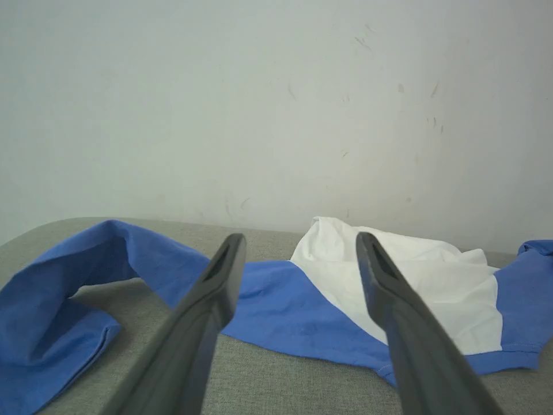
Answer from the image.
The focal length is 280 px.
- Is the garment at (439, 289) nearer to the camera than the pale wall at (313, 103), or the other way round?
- The garment.
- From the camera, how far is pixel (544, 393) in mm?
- Around 216mm.
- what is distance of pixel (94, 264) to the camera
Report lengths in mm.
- Around 291mm.
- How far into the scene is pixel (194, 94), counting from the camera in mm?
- Around 547mm.
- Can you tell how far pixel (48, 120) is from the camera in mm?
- Around 594mm.
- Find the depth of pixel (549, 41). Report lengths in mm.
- Around 433mm.
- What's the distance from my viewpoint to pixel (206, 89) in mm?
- Around 541mm.
